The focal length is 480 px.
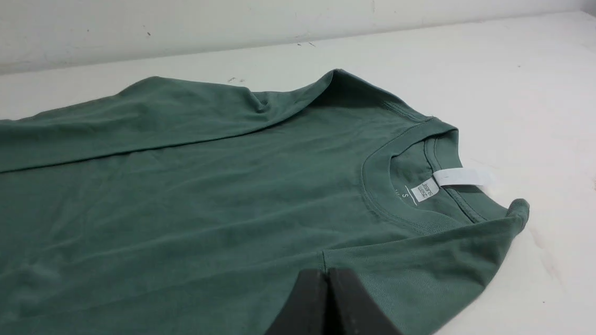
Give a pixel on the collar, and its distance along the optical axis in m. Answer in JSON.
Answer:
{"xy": [386, 191], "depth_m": 0.381}

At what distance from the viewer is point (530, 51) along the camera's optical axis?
2.083 ft

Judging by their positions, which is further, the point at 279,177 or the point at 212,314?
the point at 279,177

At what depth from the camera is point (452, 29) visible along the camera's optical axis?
0.74 meters

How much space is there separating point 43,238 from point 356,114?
1.036 ft

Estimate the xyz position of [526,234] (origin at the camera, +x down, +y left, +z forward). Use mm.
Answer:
(47, -160, 331)

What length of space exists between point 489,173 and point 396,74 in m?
0.27

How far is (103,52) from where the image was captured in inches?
29.97

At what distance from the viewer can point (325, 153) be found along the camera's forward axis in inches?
17.70

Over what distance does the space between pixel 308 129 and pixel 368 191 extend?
0.14 meters

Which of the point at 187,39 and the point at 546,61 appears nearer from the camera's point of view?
the point at 546,61

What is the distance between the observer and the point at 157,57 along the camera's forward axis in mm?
747

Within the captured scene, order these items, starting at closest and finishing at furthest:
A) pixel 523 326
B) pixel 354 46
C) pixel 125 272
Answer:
1. pixel 523 326
2. pixel 125 272
3. pixel 354 46

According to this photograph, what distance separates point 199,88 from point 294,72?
0.15 meters

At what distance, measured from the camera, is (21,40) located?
2.433ft

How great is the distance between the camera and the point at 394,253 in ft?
1.04

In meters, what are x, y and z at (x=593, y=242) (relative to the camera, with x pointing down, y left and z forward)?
(0.051, -0.199, 0.318)

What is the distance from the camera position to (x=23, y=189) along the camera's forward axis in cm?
44.0
